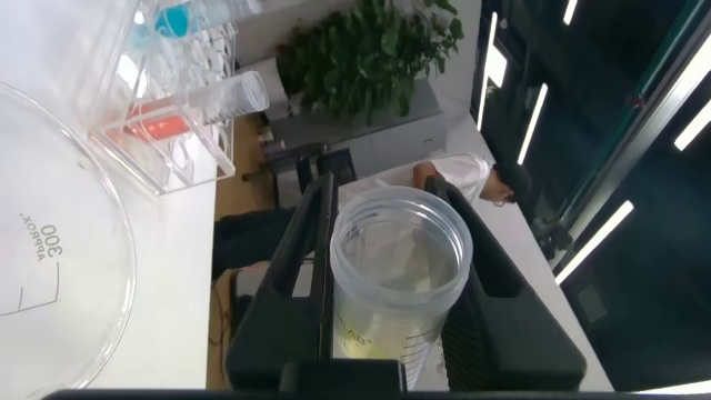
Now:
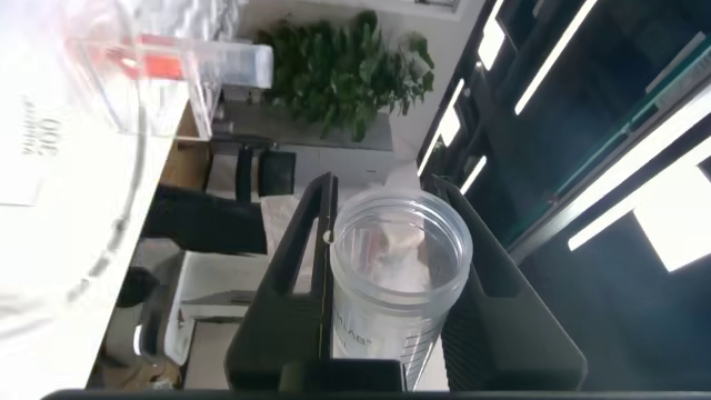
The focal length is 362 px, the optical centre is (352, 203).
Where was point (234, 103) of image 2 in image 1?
[278, 122]
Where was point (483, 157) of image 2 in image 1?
[543, 84]
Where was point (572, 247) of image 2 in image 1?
[680, 147]
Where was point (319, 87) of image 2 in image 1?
[349, 77]
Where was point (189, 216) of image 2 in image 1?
[268, 238]
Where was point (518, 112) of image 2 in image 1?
[568, 22]
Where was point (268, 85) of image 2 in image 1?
[265, 106]
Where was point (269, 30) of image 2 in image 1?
[287, 42]
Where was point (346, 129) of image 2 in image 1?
[389, 108]
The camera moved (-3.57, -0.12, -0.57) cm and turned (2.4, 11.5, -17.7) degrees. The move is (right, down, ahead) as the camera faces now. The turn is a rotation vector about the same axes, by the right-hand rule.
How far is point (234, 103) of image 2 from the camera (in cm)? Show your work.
Match in image 1: (278, 122)
Lens distortion: small
With the camera's turn undone = (278, 122) rotated by (-2.4, -11.5, 17.7) degrees = (228, 103)
Parallax in x = 228 - 234 = -6 px, too small to triangulate
Depth by eye ≈ 343.4 cm
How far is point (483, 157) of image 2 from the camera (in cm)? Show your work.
Match in image 1: (543, 84)
Lens distortion: small
With the camera's turn undone = (543, 84) rotated by (-2.4, -11.5, 17.7) degrees = (479, 157)
Parallax in x = 479 - 483 = -4 px, too small to triangulate
Depth by eye ≈ 451.6 cm
